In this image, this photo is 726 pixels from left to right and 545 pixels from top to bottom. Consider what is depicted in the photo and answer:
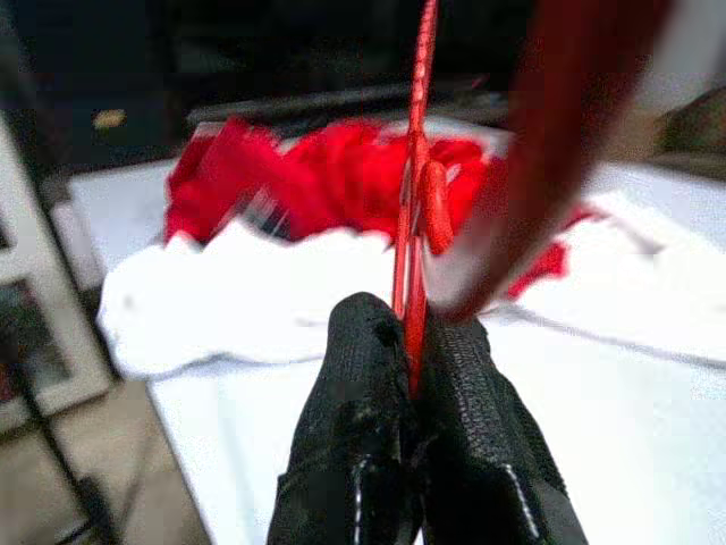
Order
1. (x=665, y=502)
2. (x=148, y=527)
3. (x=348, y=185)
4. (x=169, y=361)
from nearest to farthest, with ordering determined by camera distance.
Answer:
(x=665, y=502)
(x=169, y=361)
(x=348, y=185)
(x=148, y=527)

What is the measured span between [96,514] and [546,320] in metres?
0.915

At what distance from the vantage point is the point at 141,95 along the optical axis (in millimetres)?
937

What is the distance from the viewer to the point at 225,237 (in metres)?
0.371

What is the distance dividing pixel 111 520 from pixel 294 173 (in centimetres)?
83.5

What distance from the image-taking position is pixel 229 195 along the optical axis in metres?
0.403

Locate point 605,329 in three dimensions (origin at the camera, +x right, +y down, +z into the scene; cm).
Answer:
(15.9, 4.1, 29.9)

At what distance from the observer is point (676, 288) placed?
0.343 meters

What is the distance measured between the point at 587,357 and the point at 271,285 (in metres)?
0.205

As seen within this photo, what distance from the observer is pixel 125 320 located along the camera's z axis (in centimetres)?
30.3

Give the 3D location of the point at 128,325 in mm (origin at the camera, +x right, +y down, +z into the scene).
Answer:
(-152, 38, 298)

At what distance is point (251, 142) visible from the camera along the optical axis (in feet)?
1.326

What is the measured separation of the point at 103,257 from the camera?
42.8 centimetres

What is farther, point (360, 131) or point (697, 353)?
point (360, 131)

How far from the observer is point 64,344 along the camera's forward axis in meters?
1.052

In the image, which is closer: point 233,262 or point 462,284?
point 462,284

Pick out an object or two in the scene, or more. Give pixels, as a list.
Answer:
- hanger (415, 169)

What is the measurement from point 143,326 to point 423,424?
0.895ft
